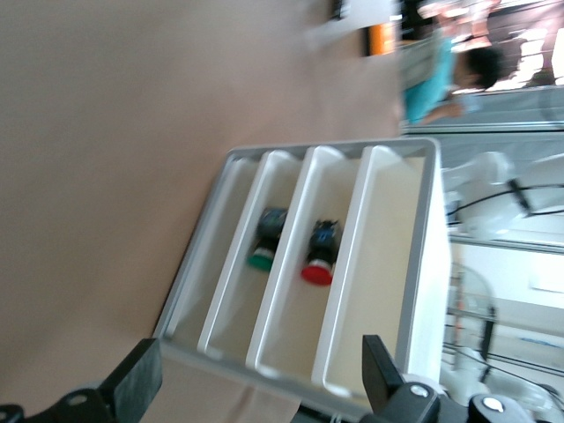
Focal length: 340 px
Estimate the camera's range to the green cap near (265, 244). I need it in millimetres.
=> About 416 mm
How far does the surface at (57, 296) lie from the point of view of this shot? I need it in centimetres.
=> About 31.6 cm
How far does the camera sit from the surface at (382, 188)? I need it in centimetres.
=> About 38.4 cm
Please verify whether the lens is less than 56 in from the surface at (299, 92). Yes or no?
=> Yes
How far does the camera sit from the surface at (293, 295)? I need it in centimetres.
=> About 38.5 cm
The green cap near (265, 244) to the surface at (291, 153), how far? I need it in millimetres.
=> About 125 mm
